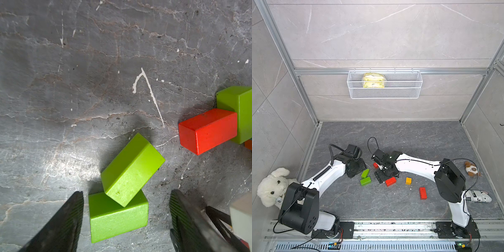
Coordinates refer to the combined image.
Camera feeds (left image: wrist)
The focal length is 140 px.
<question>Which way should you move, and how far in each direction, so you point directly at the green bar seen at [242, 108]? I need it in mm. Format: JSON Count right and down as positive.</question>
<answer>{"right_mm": 132, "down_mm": -27}</answer>
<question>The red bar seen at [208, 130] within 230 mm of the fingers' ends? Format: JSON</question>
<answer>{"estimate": true}</answer>
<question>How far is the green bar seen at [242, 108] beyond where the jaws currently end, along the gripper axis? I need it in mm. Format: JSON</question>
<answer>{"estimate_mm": 89}</answer>
